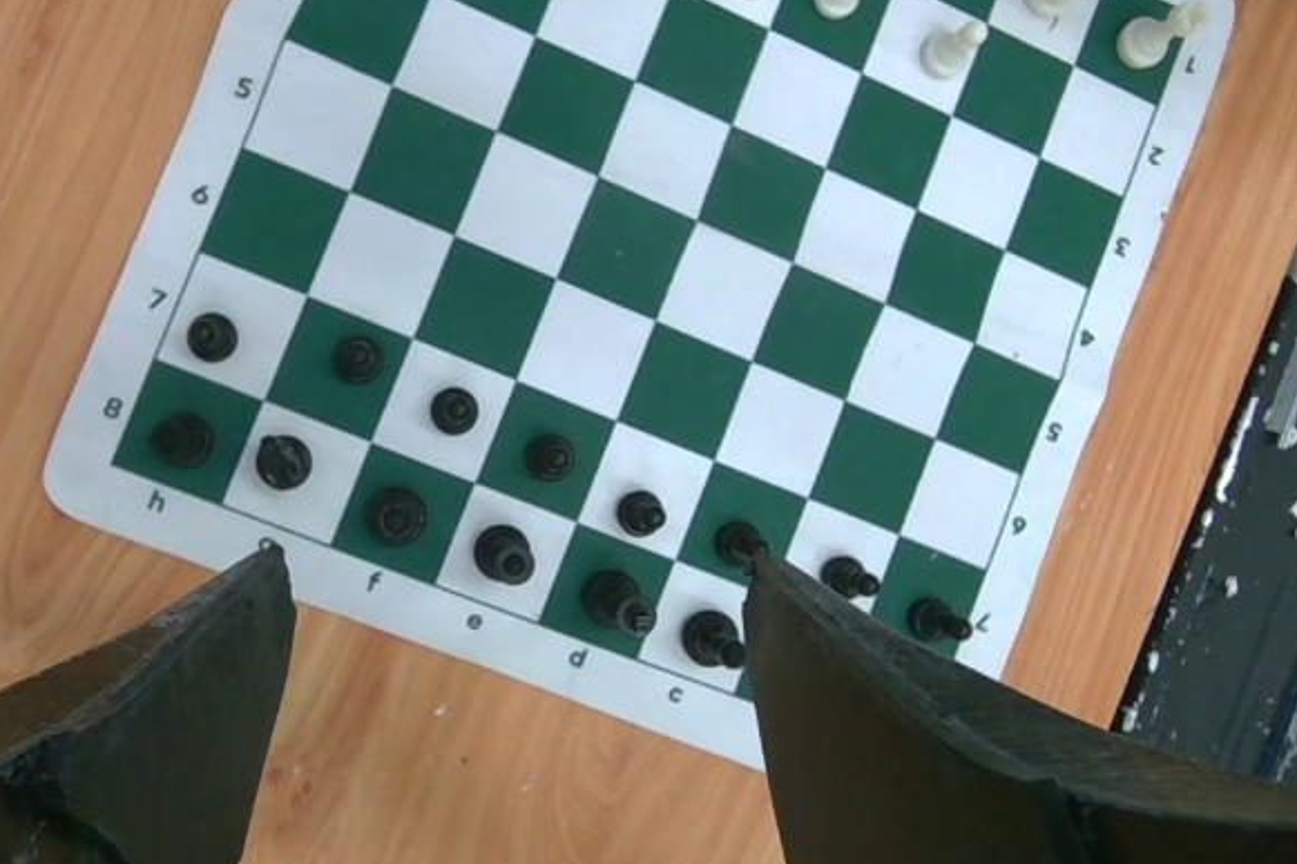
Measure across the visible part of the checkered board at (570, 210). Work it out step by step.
Actual size ≈ 33.4 cm
Endpoints: (204, 77), (1099, 403)
Size in the image = √((1099 − 204)² + (403 − 77)²) = 953 px
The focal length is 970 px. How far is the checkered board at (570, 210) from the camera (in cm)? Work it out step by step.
Distance from the camera = focal length × actual size ÷ size in the image = 970 × 33.4 ÷ 953 = 34.0 cm
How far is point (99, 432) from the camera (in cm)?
30.9
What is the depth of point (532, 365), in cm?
32.7
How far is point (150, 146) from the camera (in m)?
0.310
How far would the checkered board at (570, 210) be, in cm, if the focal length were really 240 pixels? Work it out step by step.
Distance from the camera = focal length × actual size ÷ size in the image = 240 × 33.4 ÷ 953 = 8.4 cm
